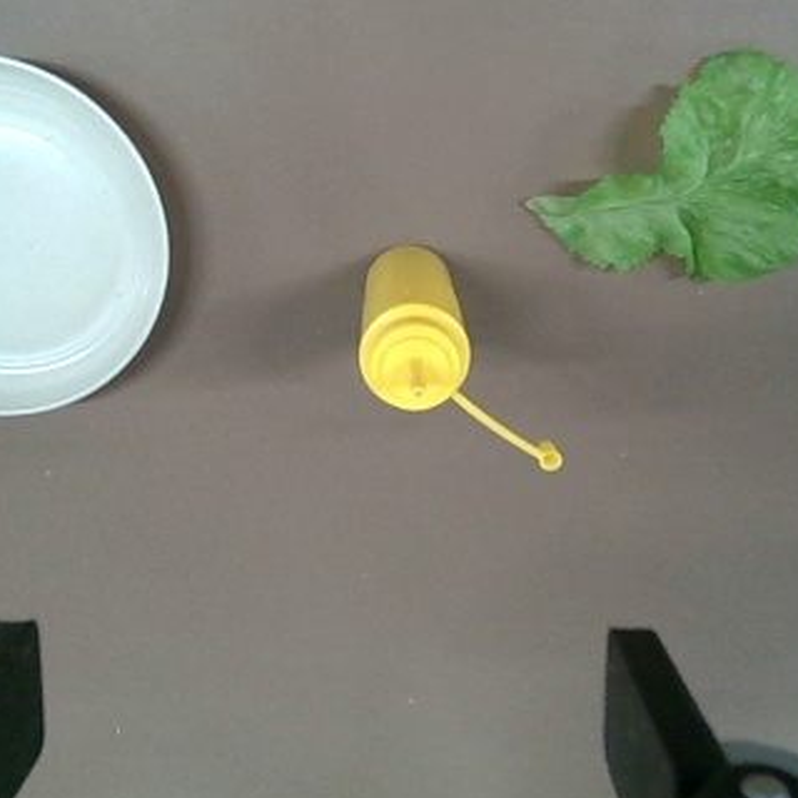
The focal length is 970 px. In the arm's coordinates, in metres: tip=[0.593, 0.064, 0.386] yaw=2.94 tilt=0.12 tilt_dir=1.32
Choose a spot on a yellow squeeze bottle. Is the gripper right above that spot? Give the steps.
Yellow squeeze bottle: pixel (415, 330)
Spot straight below the gripper: (372, 244)
Gap right in the picture: about 0.020 m
Gap up in the picture: about -0.011 m
Picture right, in the arm's axes = (cos(yaw), sin(yaw)) = (cos(2.94), sin(2.94)) = (-0.980, 0.200)
Picture up, in the arm's axes = (-sin(yaw), cos(yaw)) = (-0.200, -0.980)
Move = gap right * picture right + gap up * picture up = 0.020 * (-0.980, 0.200) + (-0.011) * (-0.200, -0.980) = (-0.017, 0.015) m
New position = tip + move = (0.593, 0.064) + (-0.017, 0.015) = (0.576, 0.079) m
Length of the move = sqrt((-0.017)^2 + 0.015^2) = 0.023 m
Lined up (within 0.02 m)? 0.023 >= 0.02, so no
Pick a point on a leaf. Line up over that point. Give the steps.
Leaf: pixel (741, 193)
Spot straight below the gripper: (372, 244)
Gap right in the picture: about 0.200 m
Gap up in the picture: about 0.028 m
Picture right, in the arm's axes = (cos(yaw), sin(yaw)) = (cos(2.94), sin(2.94)) = (-0.980, 0.200)
Picture up, in the arm's axes = (-sin(yaw), cos(yaw)) = (-0.200, -0.980)
Move = gap right * picture right + gap up * picture up = 0.200 * (-0.980, 0.200) + 0.028 * (-0.200, -0.980) = (-0.202, 0.013) m
New position = tip + move = (0.593, 0.064) + (-0.202, 0.013) = (0.391, 0.077) m
Length of the move = sqrt((-0.202)^2 + 0.013^2) = 0.202 m
Lined up to begin with (within 0.02 m)? 0.202 >= 0.02, so no
